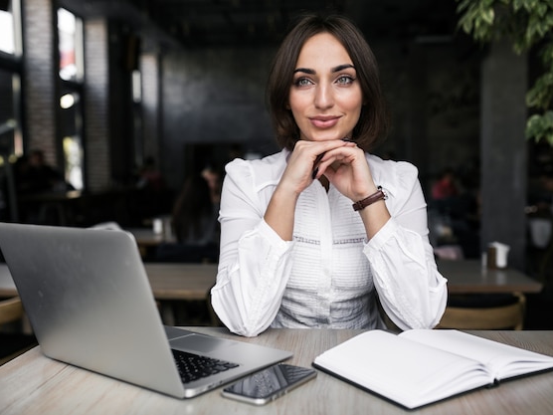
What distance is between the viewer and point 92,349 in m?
0.94

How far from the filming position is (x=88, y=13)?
34.2 feet

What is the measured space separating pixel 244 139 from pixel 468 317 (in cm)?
1258

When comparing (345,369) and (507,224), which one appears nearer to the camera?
(345,369)

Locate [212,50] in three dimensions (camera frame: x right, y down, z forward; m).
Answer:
(-1.65, -4.05, 14.42)

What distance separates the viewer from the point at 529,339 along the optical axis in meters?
1.13

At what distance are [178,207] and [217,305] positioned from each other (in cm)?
309

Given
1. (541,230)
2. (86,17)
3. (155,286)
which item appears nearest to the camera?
(155,286)

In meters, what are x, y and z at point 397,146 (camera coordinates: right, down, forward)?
(2.80, -1.40, 12.89)

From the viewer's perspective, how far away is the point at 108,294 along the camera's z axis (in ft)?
2.75

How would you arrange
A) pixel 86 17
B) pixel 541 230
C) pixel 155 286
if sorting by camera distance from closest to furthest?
pixel 155 286 → pixel 541 230 → pixel 86 17

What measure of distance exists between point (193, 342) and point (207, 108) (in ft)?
45.5

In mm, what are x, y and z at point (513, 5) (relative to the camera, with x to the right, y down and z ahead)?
(883, -752, 2066)

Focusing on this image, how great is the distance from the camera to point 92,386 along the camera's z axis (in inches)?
36.0

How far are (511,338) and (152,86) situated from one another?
14111 millimetres

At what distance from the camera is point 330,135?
1436mm

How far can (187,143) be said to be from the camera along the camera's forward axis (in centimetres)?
1477

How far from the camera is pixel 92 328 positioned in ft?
3.00

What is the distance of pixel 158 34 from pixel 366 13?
4886 mm

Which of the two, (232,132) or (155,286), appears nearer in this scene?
(155,286)

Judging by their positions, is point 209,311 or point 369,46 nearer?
point 369,46

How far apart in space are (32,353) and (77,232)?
15.7 inches

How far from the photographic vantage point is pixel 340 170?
1.37 meters
